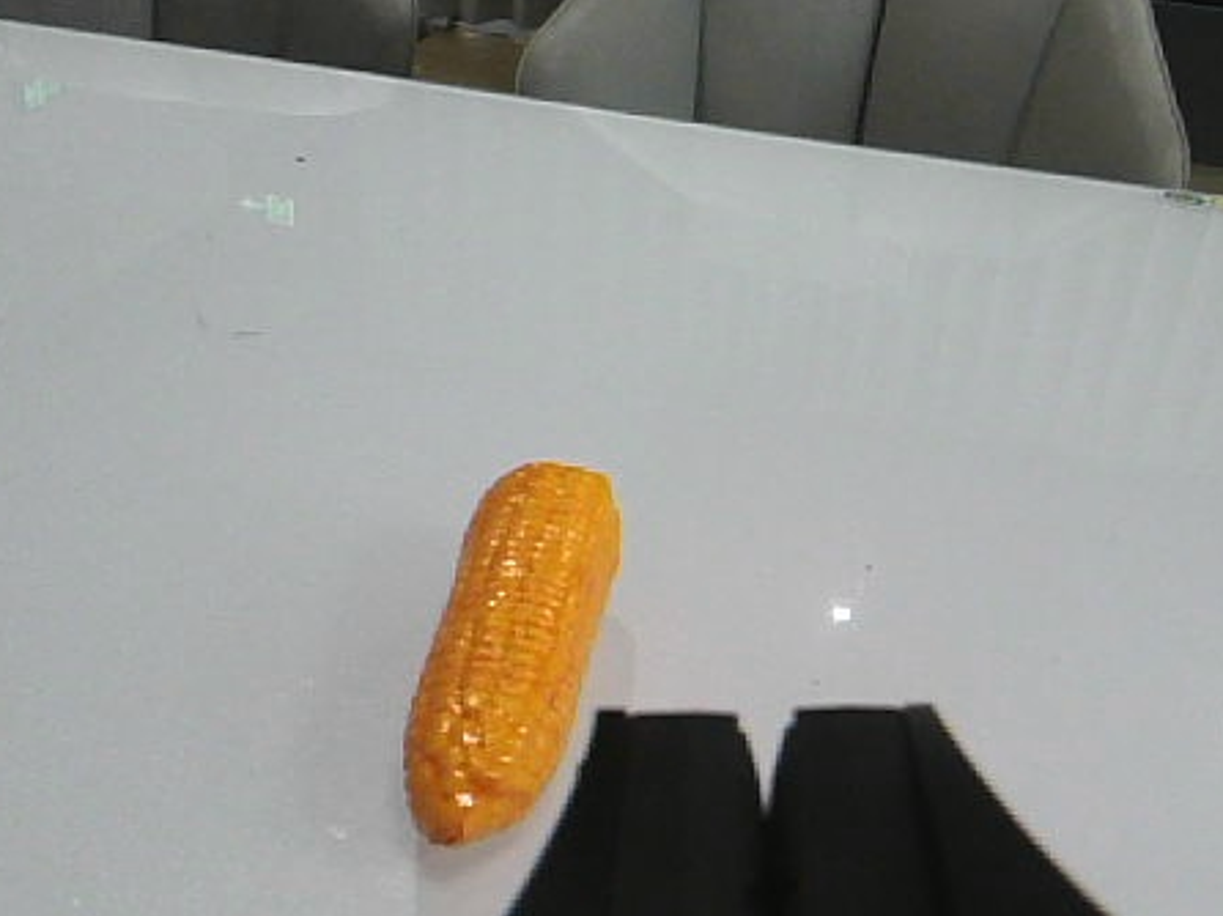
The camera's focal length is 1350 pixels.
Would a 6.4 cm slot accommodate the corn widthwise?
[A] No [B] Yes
[B]
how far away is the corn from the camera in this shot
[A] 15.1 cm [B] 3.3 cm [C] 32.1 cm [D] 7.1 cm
[C]
